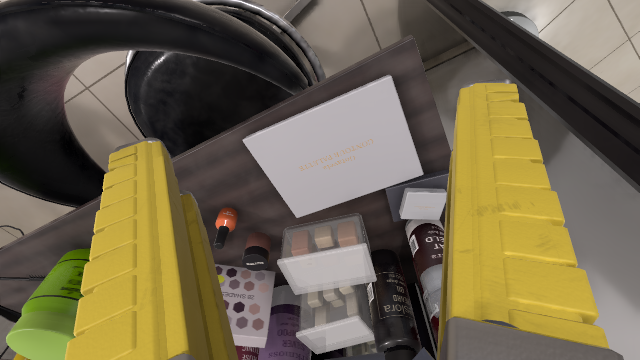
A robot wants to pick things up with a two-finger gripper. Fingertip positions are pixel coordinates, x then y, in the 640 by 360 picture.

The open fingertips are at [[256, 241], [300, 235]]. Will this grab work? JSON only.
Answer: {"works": false, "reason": "finger_hits_object"}

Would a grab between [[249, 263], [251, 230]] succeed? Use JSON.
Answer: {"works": true}

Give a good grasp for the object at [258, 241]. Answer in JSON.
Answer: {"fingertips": [[238, 245], [276, 251]]}

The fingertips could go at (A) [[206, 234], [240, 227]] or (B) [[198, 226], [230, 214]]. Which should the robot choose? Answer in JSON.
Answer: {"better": "A", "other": "misses"}

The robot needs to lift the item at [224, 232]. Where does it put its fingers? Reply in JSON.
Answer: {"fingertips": [[206, 223], [241, 234]]}

